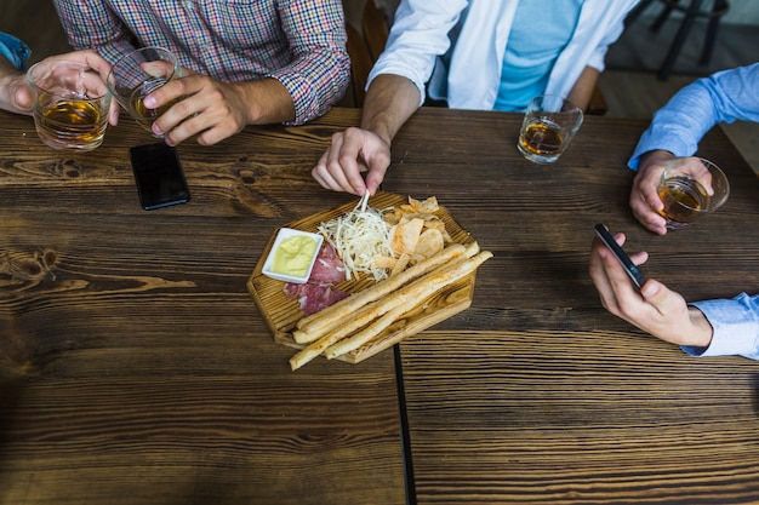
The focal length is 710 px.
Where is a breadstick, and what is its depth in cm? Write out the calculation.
Location: (389, 304)
Opposite edges: (290, 360), (489, 251)
Size in the image = sqrt((489 - 290)**2 + (360 - 251)**2) = 227 px
Real size ~ 28.7 cm
Distance = focal length * real size / size in the image = 710 * 28.7 / 227 = 89.8 cm
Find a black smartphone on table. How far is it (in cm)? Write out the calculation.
Location: (158, 176)
Opposite edges: (146, 145), (170, 204)
Size in the image = sqrt((170 - 146)**2 + (204 - 145)**2) = 64 px
Real size ~ 9.1 cm
Distance = focal length * real size / size in the image = 710 * 9.1 / 64 = 101.0 cm
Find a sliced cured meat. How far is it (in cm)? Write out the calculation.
Location: (320, 282)
Opposite edges: (301, 310), (338, 256)
Size in the image = sqrt((338 - 301)**2 + (310 - 256)**2) = 65 px
Real size ~ 8.6 cm
Distance = focal length * real size / size in the image = 710 * 8.6 / 65 = 93.9 cm
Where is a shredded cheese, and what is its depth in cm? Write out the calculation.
Location: (360, 239)
Opposite edges: (349, 212), (377, 281)
Size in the image = sqrt((377 - 349)**2 + (281 - 212)**2) = 74 px
Real size ~ 10.0 cm
Distance = focal length * real size / size in the image = 710 * 10.0 / 74 = 95.9 cm
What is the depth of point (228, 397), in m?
0.819
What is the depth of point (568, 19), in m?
1.361
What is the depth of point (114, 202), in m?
0.984
